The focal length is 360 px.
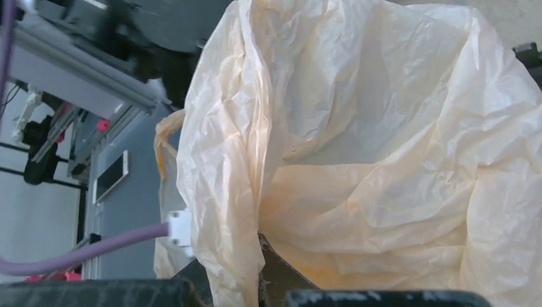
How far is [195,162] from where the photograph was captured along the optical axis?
99 millimetres

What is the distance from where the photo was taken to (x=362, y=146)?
16.9cm

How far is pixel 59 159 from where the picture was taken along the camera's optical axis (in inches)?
81.50

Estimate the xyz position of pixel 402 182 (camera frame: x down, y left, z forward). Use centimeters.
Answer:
(1.3, -5.8, 16.1)

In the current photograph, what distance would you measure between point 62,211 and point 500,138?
299.4cm

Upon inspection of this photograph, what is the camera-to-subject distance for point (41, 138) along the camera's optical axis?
1.479m

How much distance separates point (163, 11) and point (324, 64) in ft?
0.257

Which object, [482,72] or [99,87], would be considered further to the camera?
[99,87]

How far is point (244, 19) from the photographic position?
11.9 cm

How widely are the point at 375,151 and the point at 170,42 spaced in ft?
0.354

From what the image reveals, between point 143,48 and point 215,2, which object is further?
point 143,48

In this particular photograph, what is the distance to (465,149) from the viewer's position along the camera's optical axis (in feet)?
0.506

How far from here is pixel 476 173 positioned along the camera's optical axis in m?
0.152

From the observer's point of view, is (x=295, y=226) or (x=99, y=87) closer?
(x=295, y=226)

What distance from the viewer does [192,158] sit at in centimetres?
10.0

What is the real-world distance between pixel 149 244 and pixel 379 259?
0.560m

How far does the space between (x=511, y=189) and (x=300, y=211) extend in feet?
0.270

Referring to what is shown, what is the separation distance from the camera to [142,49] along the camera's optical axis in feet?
0.774

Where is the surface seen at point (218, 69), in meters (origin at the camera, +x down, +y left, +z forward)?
(-0.026, 0.017, 0.113)

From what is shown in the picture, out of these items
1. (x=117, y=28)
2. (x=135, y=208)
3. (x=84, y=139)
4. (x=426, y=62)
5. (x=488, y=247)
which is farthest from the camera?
(x=84, y=139)

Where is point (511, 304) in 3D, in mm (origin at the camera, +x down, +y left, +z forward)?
(57, -90, 136)

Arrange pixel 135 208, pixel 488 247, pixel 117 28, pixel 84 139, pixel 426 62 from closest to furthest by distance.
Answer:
1. pixel 488 247
2. pixel 426 62
3. pixel 117 28
4. pixel 135 208
5. pixel 84 139
